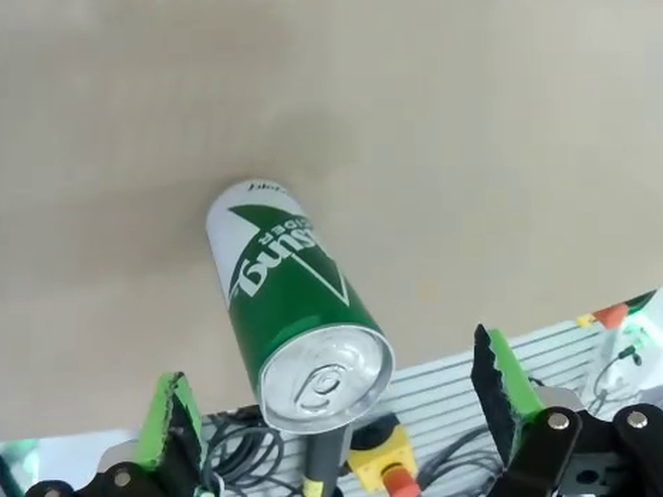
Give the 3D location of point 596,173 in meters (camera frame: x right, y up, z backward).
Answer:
(0.207, 0.056, -0.362)

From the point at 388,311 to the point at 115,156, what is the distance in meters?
0.21

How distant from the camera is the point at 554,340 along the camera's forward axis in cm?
67.3

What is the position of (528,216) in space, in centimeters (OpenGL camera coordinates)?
(14.4, 2.2, -35.7)

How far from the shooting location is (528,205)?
352 millimetres

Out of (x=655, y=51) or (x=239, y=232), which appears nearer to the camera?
(x=239, y=232)

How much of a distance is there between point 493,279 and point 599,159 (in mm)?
126

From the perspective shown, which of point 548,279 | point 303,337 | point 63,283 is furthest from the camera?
point 548,279

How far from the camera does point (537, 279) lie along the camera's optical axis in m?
0.40

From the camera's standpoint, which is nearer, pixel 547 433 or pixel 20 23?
pixel 547 433

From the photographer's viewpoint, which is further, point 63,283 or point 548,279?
point 548,279

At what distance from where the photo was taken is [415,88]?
0.28 m

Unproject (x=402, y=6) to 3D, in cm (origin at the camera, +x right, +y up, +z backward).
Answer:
(3.8, 12.9, -25.3)

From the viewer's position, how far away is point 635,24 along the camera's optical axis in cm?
30.6

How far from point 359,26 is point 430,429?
1.900 ft

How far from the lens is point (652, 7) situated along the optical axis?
0.996 ft

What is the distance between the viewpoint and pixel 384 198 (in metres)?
0.31

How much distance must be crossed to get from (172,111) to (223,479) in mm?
407

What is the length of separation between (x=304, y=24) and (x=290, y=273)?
13.4 cm

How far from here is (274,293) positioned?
0.594 feet

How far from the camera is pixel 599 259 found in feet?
1.36

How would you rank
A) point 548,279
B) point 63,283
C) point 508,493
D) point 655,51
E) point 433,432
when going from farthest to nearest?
point 433,432, point 548,279, point 655,51, point 63,283, point 508,493

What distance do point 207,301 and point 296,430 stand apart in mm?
141
